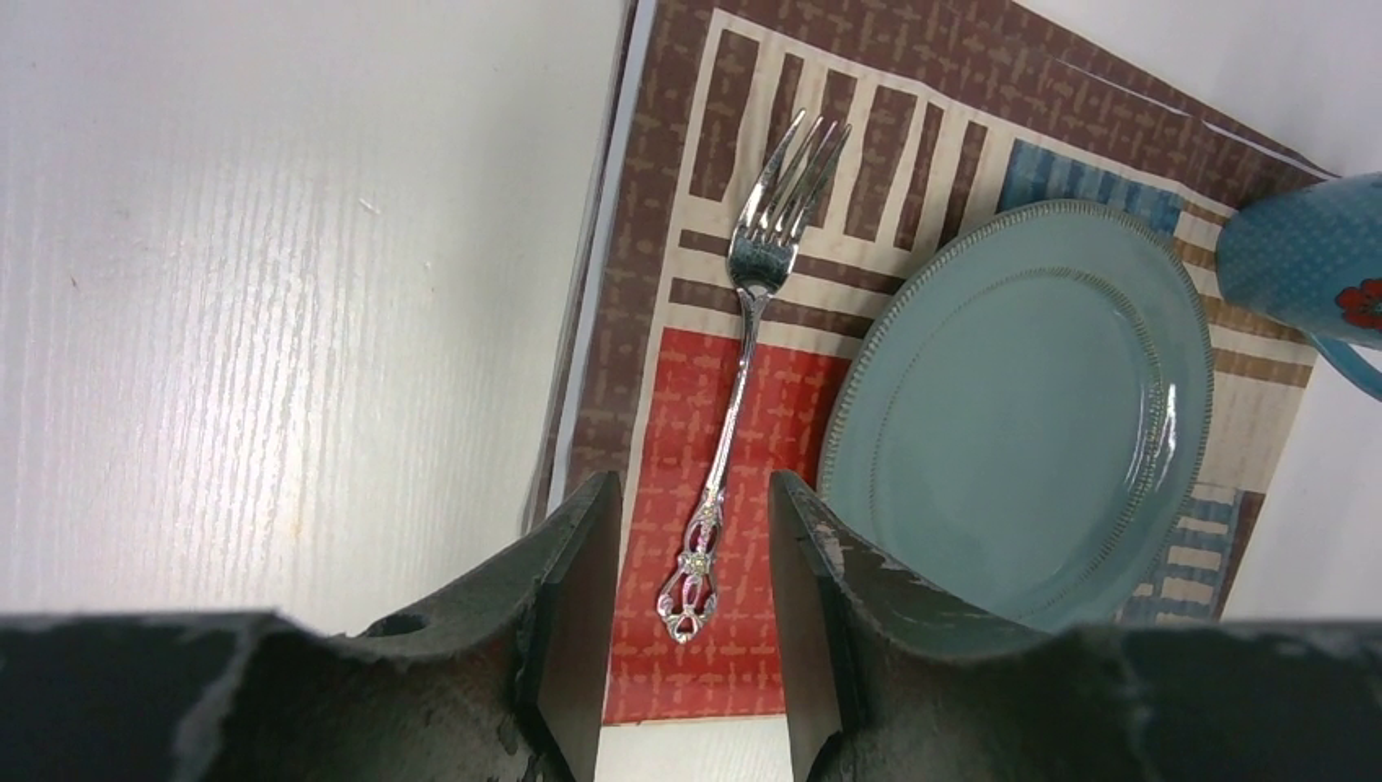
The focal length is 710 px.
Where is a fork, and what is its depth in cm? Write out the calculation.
Location: (779, 207)
Edges: (666, 626), (803, 138)
Apparent size = √((803 − 666)² + (626 − 138)²) = 507 px
True size ≈ 18.9 cm
Depth = focal length × true size / apparent size = 710 × 18.9 / 507 = 26.5 cm
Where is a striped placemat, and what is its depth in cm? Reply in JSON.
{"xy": [999, 129], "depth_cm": 28.4}
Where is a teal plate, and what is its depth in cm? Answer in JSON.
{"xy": [1019, 430], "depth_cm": 31.9}
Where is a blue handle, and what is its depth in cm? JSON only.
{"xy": [1345, 359], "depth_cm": 34.6}
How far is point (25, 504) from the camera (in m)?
0.197
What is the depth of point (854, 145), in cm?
26.2
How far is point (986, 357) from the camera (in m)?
0.301
